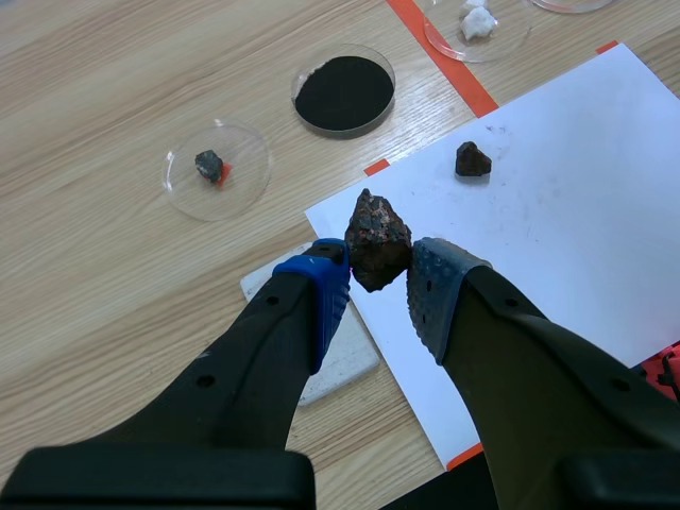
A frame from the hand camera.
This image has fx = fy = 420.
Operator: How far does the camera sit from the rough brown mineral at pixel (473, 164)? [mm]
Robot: 307 millimetres
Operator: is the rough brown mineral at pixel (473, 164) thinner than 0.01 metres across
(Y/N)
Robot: N
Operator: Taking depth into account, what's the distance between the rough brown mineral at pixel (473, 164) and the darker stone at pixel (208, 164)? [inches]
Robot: 8.0 inches
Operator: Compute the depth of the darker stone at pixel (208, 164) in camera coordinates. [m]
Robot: 0.326 metres
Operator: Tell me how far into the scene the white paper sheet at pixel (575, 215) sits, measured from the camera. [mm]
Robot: 302 millimetres
